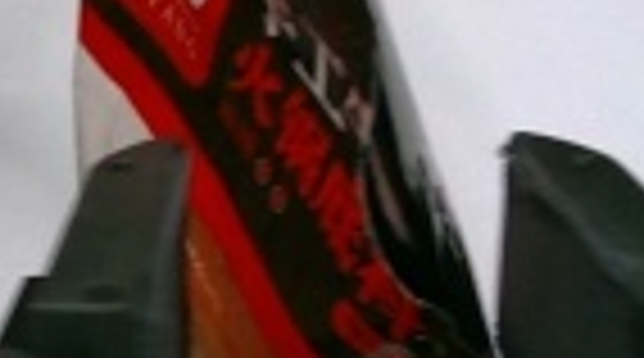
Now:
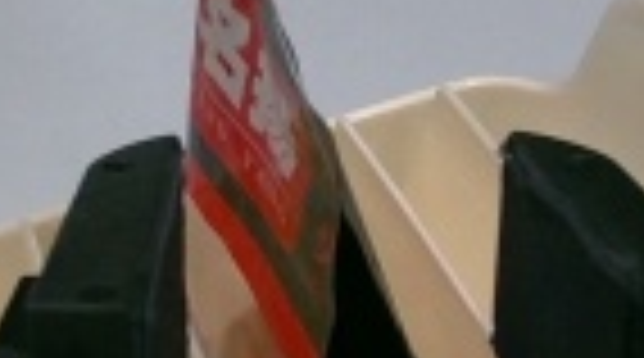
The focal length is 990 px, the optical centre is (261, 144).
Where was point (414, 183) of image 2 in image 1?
out of view
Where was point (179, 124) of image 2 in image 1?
out of view
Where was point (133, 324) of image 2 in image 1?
on the gripper
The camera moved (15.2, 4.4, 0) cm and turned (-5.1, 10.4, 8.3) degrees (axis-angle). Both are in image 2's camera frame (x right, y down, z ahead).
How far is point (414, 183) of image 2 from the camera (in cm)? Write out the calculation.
Match in image 1: out of view, so can't triangulate
Depth ~ 24.4 cm
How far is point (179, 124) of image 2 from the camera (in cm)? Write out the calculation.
Match in image 1: out of view, so can't triangulate
Depth ~ 30.9 cm
